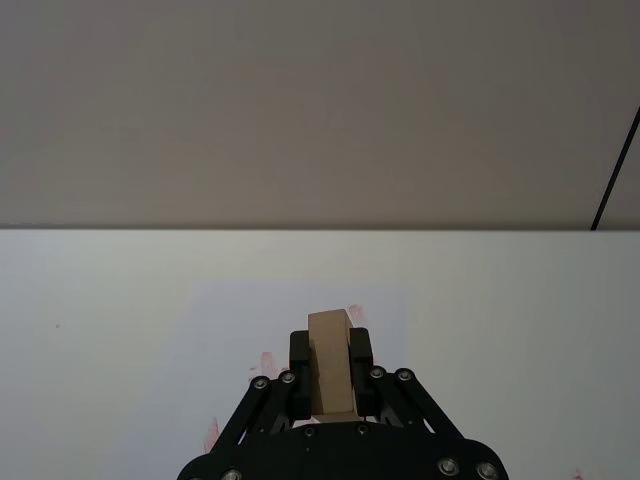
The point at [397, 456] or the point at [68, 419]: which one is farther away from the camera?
point at [68, 419]
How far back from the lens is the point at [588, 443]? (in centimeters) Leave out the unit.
24
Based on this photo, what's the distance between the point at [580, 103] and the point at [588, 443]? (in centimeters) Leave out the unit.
23
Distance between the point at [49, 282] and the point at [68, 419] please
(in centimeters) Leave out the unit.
19
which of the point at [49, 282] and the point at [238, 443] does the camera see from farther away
point at [49, 282]
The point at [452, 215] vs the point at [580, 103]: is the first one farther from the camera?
Yes
